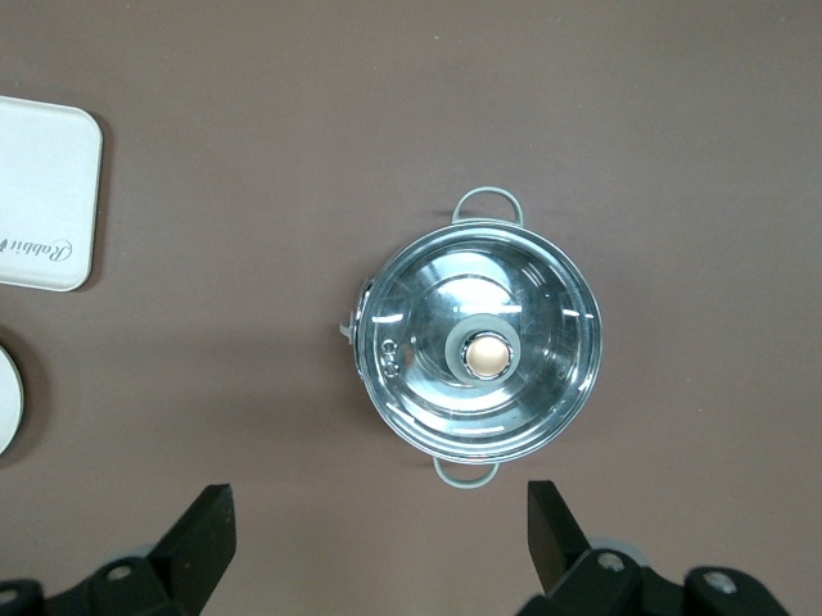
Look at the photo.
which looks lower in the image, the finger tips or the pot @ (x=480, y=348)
The finger tips are lower in the image.
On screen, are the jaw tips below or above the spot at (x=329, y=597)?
In the photo, the jaw tips are above the spot at (x=329, y=597).
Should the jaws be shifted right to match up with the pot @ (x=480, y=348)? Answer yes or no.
Yes.
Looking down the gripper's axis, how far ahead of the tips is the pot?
That'd be 12.2 inches.
